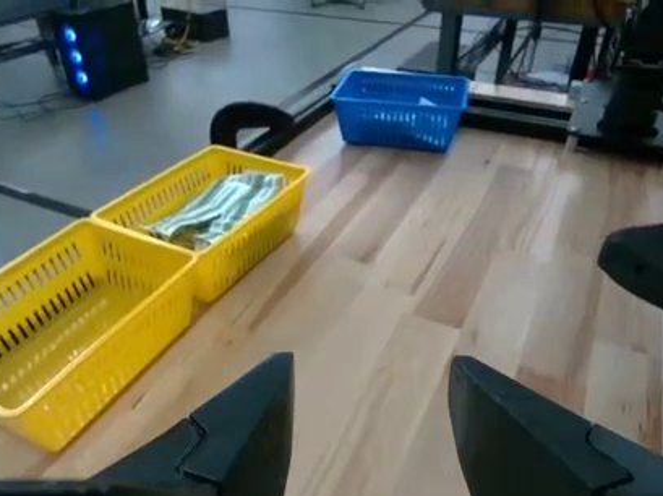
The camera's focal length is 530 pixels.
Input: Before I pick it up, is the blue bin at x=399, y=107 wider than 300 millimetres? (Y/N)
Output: N
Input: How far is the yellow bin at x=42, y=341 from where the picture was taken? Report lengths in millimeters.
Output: 373
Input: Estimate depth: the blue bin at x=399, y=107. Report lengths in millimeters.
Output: 595
